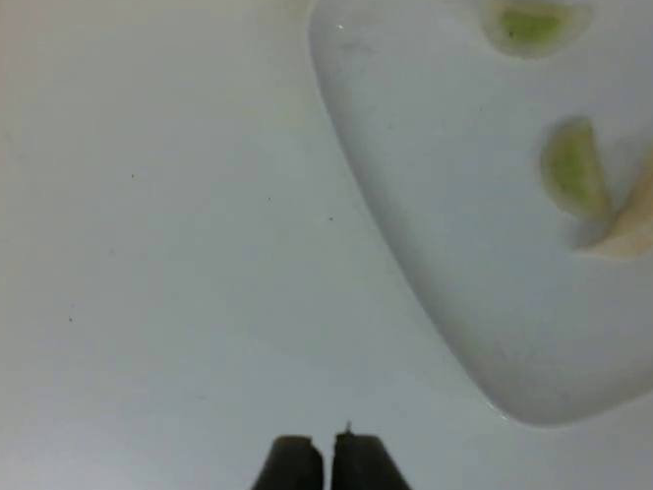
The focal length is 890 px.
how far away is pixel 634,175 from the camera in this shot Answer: 42.2 cm
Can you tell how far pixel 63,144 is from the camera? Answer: 40.6 cm
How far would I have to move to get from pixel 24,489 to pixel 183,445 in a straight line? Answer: 7.0 cm
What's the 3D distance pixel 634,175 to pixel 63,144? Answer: 26.5 cm
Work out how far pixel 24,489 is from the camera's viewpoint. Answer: 37.8 cm
